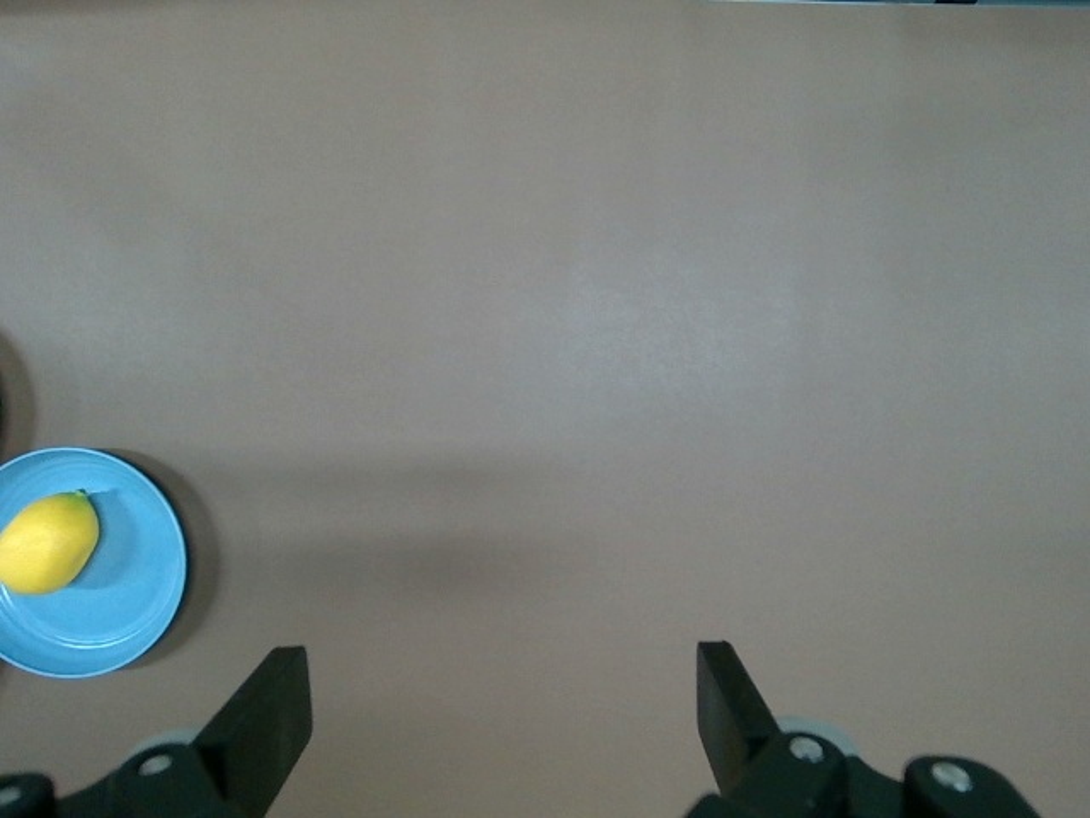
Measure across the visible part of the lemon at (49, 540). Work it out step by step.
Real span ≈ 7.7 cm
Opposite edges: (49, 496), (49, 592)
Span in the image = 592 − 496 = 96 px
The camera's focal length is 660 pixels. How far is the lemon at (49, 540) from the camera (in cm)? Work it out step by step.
Distance = focal length × real span ÷ span in the image = 660 × 7.7 ÷ 96 = 52.9 cm
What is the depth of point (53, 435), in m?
0.576
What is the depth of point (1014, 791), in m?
0.094
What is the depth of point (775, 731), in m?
0.114
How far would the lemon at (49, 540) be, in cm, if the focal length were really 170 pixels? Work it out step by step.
Distance = focal length × real span ÷ span in the image = 170 × 7.7 ÷ 96 = 13.6 cm
